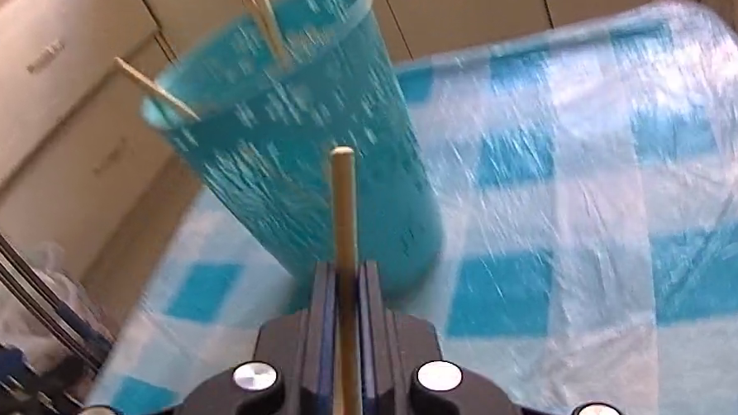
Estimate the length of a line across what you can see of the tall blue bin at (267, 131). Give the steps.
True size ~ 10.6 cm
Edge pixels: (207, 186), (410, 122)
Size in pixels = sqrt((410 - 207)**2 + (186 - 122)**2) = 213 px
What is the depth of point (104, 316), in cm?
98.1
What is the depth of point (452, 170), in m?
0.355
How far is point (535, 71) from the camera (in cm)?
39.8
